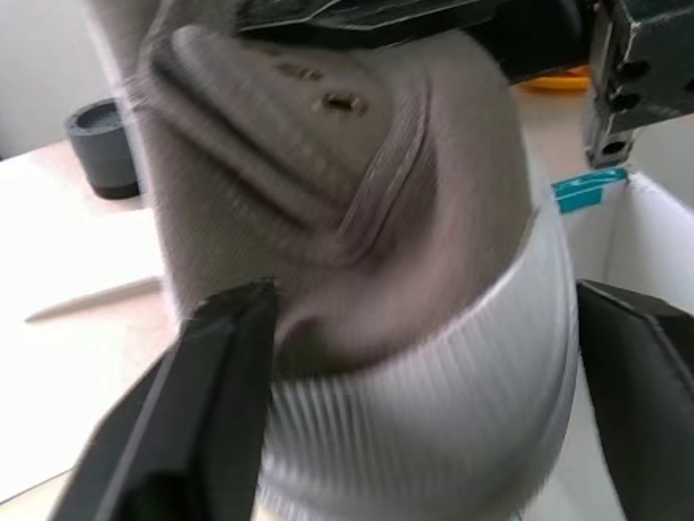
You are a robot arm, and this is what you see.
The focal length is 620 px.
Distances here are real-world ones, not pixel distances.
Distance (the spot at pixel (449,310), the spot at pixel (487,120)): 4 cm.
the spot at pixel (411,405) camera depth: 9 cm.
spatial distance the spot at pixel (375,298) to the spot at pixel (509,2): 6 cm.
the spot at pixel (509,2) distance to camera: 11 cm.
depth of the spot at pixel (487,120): 10 cm.
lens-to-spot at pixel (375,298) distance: 10 cm.
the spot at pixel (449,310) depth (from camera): 9 cm.
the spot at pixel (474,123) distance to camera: 10 cm.
